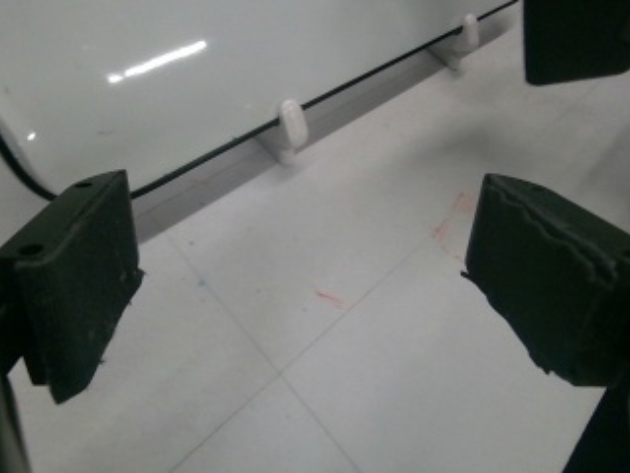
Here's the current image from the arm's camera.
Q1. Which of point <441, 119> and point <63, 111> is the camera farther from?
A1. point <441, 119>

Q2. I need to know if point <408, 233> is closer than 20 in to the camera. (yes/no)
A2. Yes

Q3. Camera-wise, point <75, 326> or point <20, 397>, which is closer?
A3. point <75, 326>

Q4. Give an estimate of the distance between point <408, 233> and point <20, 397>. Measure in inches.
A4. 7.3

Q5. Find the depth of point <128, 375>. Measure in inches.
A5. 6.0

